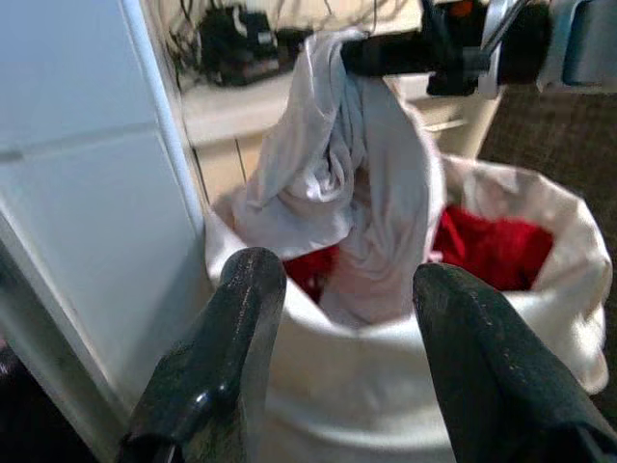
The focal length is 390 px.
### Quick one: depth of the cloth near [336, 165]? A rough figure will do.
33 cm.

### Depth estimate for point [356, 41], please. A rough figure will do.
30 cm.

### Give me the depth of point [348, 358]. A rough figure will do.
26 cm.

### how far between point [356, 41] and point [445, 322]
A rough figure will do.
27 cm.

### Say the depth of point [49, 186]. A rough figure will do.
28 cm.

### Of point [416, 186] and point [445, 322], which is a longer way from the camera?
Point [416, 186].

